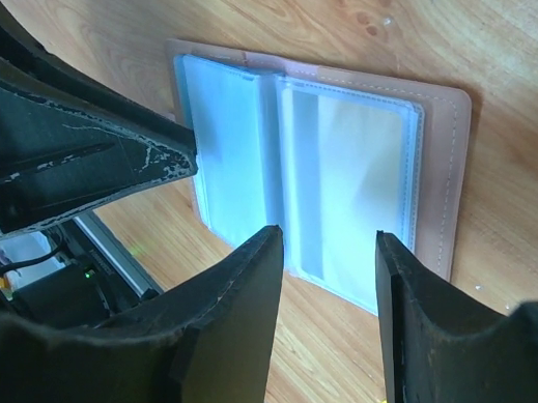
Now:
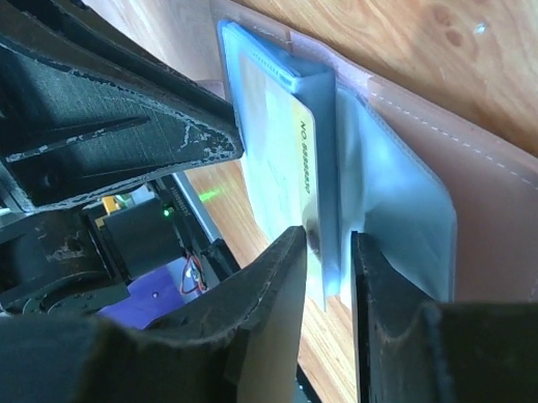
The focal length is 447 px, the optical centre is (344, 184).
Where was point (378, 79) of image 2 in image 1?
[321, 70]
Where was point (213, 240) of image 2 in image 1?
[141, 293]
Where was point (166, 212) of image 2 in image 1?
[87, 275]
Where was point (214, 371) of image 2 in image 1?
on the gripper
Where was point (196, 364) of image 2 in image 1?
on the gripper
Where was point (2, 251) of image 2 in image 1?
out of view
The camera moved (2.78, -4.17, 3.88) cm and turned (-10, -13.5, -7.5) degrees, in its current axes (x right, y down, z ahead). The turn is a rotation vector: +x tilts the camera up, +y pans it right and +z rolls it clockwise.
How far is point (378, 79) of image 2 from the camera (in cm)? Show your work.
Same point in image 1: (321, 70)
Lens distortion: small
Corrected for the turn = (321, 70) rotated by (10, 13.5, 7.5) degrees = (451, -16)
Parallax in y = -16 - 79 = -95 px
Pixels from centre = -16 - 184 = -200 px
Depth = (focal length * move down - pixels from centre * move ahead) / parallax = (447 * (-4.17) - (-200) * 3.88) / (-95) = (-1863.99 - (-776)) / (-95) = -1087.99 / (-95) = 11.5 cm
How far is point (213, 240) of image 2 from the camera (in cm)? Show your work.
Same point in image 1: (141, 293)
Lens distortion: small
Corrected for the turn = (141, 293) rotated by (10, 13.5, 7.5) degrees = (254, 190)
Parallax in y = 190 - 240 = -50 px
Pixels from centre = 190 - 184 = 6 px
Depth = (focal length * move down - pixels from centre * move ahead) / parallax = (447 * (-4.17) - 6 * 3.88) / (-50) = (-1863.99 - 23.28) / (-50) = -1887.27 / (-50) = 37.7 cm
